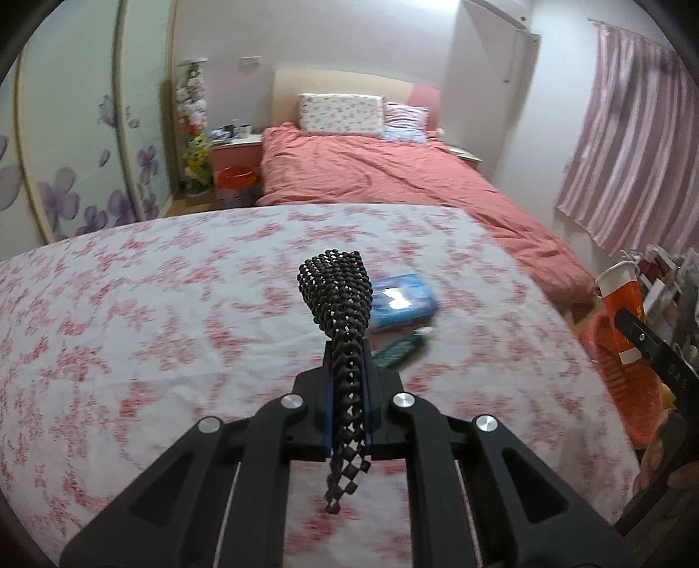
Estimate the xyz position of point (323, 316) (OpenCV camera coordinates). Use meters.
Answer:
(-0.011, 0.014, 0.122)

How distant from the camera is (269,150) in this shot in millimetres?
1466

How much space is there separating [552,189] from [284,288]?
9.563ft

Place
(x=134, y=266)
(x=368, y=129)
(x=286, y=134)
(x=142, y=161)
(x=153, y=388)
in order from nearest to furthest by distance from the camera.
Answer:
(x=153, y=388), (x=134, y=266), (x=142, y=161), (x=286, y=134), (x=368, y=129)

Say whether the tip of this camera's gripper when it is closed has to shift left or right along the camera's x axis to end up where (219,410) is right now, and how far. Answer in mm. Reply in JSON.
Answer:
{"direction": "left", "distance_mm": 95}

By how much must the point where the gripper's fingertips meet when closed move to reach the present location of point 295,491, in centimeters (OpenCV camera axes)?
(-3.4, 9.8, 0.3)

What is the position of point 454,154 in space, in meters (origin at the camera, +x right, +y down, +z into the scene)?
(0.947, -1.179, 2.076)

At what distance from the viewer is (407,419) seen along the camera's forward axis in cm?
6.6

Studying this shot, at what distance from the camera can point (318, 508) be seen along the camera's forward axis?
12.6 centimetres

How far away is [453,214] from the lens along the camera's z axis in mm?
454

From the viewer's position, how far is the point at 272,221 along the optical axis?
356mm

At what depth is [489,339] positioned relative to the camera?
249 mm

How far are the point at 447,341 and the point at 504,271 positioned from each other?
18.2 centimetres

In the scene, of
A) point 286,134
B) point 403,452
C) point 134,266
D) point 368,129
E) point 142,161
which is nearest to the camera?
point 403,452

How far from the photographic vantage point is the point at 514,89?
1.95 m

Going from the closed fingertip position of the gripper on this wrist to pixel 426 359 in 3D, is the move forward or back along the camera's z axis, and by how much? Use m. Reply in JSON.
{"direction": "forward", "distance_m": 0.094}

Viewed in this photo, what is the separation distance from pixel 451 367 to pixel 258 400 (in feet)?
0.54

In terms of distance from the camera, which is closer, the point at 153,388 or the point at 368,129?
the point at 153,388

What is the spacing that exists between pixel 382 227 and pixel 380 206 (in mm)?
68

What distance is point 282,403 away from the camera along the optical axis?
0.230ft

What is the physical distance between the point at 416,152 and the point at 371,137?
1.211 feet

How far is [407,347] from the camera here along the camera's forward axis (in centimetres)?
22.0

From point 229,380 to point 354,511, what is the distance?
13.3 cm

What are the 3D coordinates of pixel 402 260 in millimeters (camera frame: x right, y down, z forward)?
(66, -31, 327)

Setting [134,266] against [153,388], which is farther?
[134,266]

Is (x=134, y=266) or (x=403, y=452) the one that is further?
(x=134, y=266)

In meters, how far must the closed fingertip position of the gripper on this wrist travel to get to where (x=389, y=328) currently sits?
0.11
